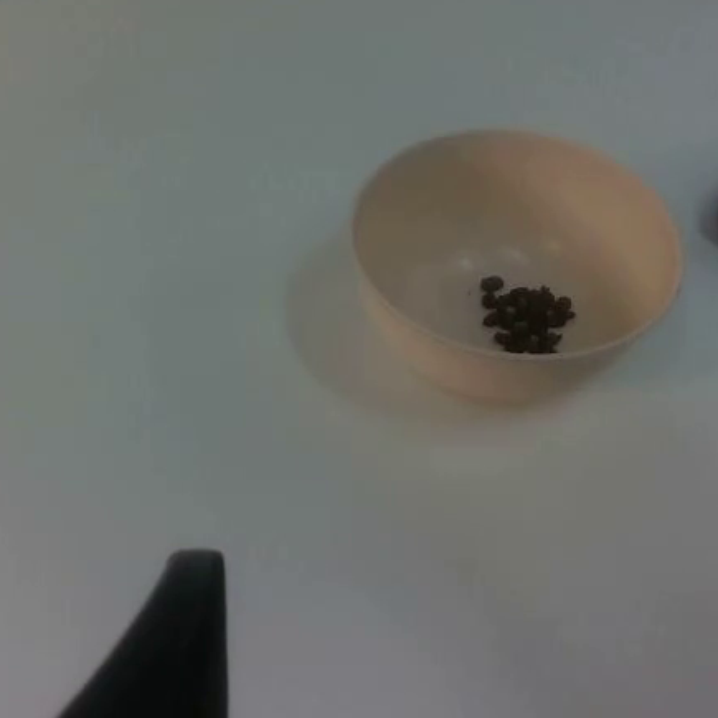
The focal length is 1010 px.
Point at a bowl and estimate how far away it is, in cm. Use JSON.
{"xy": [533, 210], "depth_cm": 51.1}
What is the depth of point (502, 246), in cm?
52.8
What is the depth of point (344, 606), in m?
0.413
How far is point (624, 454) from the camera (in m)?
0.458
